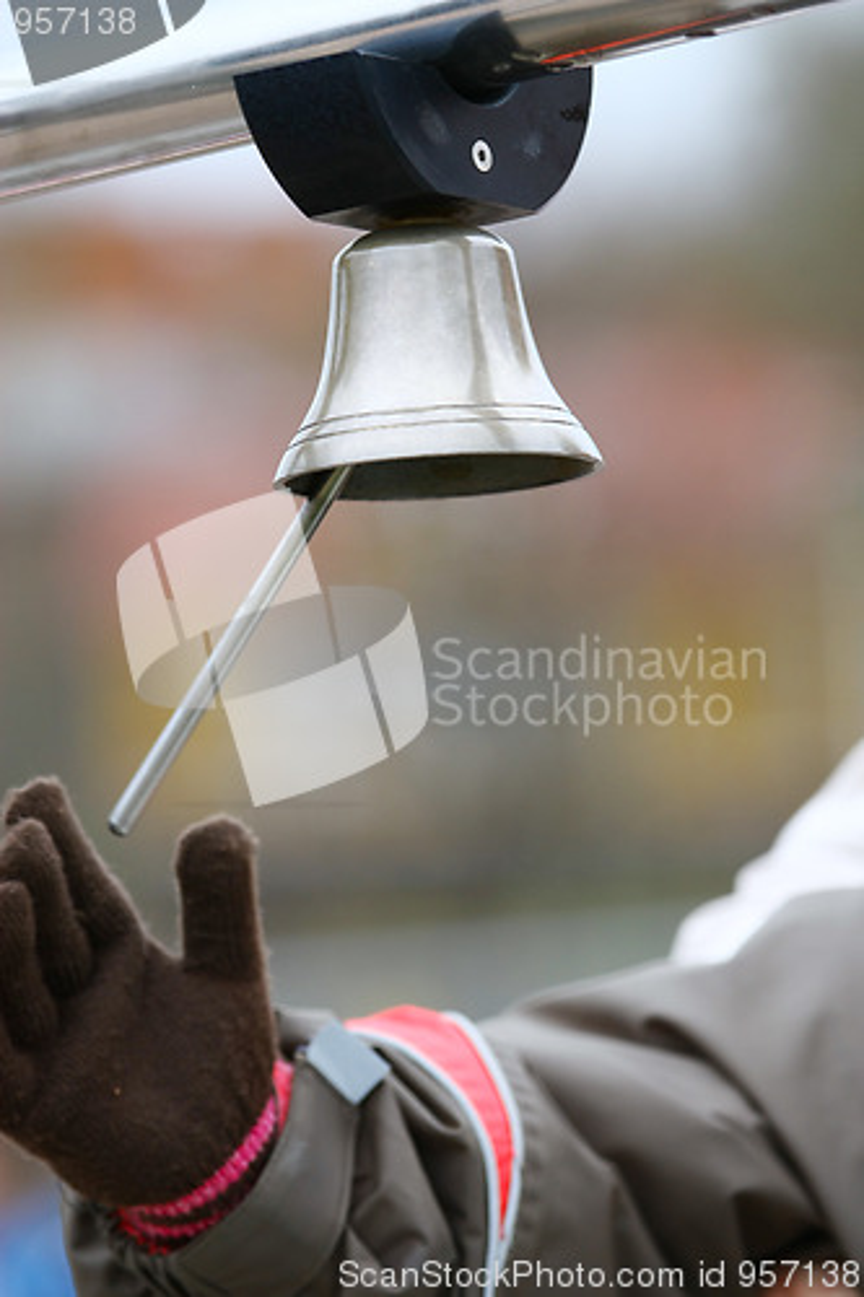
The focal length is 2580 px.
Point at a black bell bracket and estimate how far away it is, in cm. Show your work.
Position in the image: (416, 133)
Opposite edges: (250, 130), (582, 136)
Size in pixels = √((582 - 250)² + (136 - 130)²) = 332 px
Actual size ≈ 12.6 cm
Distance from the camera = focal length × actual size / size in pixels = 2580 × 12.6 / 332 = 97.9 cm
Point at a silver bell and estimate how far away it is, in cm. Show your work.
Position in the image: (432, 377)
Opposite edges: (382, 232), (476, 494)
Size in pixels = √((476 - 382)² + (494 - 232)²) = 278 px
Actual size ≈ 10.9 cm
Distance from the camera = focal length × actual size / size in pixels = 2580 × 10.9 / 278 = 101.2 cm
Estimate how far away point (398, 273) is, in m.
1.01
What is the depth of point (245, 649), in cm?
108.5
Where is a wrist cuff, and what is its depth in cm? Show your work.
Position in the image: (216, 1186)
Opposite edges: (146, 1249), (291, 1077)
Size in pixels = √((291 - 146)² + (1249 - 1077)²) = 225 px
Actual size ≈ 10.9 cm
Distance from the camera = focal length × actual size / size in pixels = 2580 × 10.9 / 225 = 125.0 cm
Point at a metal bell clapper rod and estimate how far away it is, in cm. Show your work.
Position in the image: (227, 654)
Opposite edges: (115, 831), (348, 465)
Size in pixels = √((348 - 115)² + (831 - 465)²) = 434 px
Actual size ≈ 17.6 cm
Distance from the camera = focal length × actual size / size in pixels = 2580 × 17.6 / 434 = 104.6 cm
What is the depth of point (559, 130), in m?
1.03
